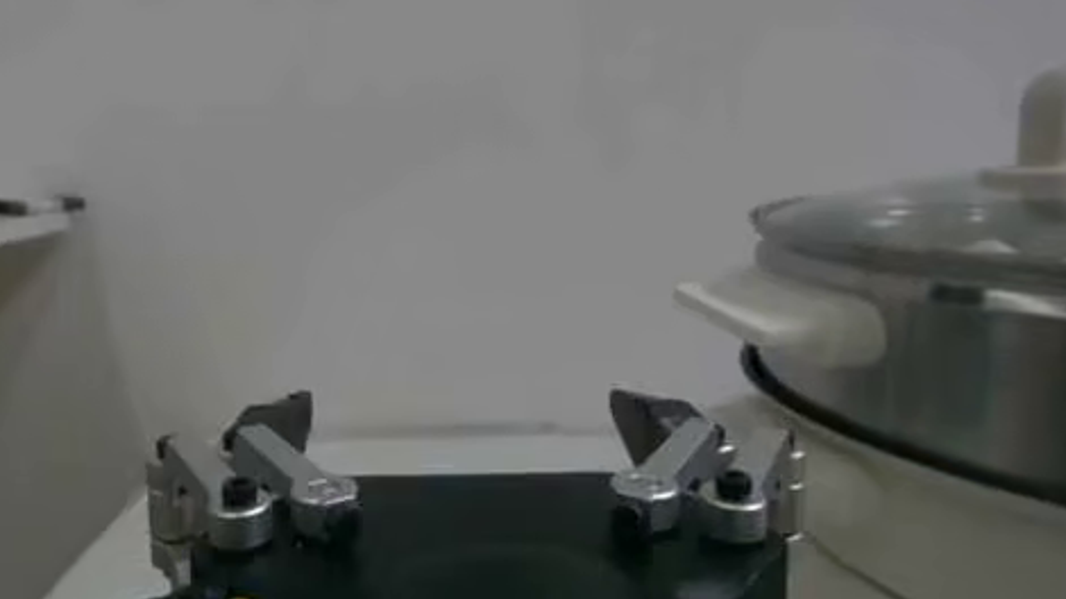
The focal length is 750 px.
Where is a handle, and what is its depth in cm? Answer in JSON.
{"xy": [813, 325], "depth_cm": 25.5}
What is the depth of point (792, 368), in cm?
29.3
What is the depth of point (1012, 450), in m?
0.218
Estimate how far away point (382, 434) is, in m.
0.657
